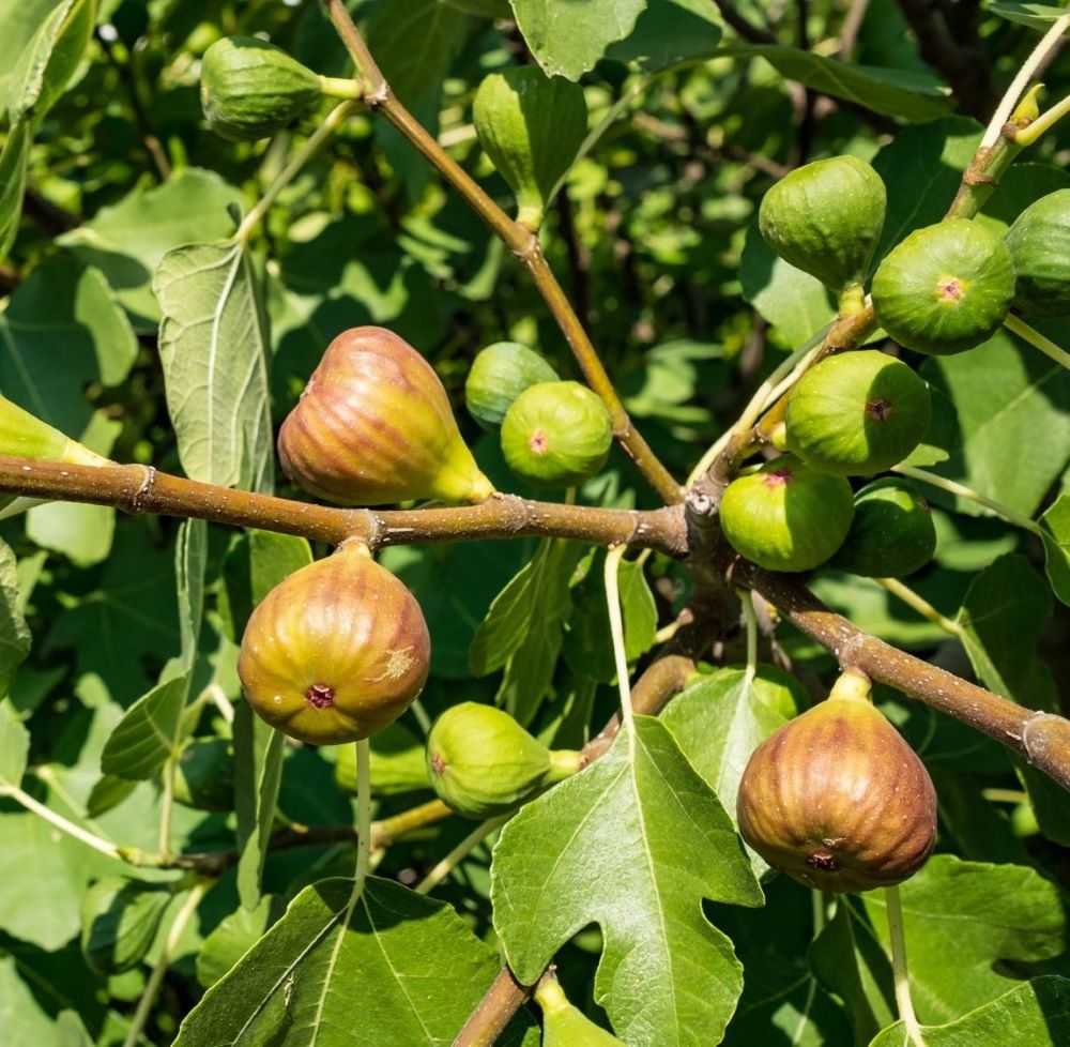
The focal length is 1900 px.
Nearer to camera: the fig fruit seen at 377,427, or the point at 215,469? Closer: the fig fruit seen at 377,427
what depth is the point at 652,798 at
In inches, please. The depth is 20.7 inches.
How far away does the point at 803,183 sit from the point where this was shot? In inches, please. It's 19.9 inches away.
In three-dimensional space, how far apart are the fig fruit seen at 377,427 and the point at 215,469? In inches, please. 6.2 inches
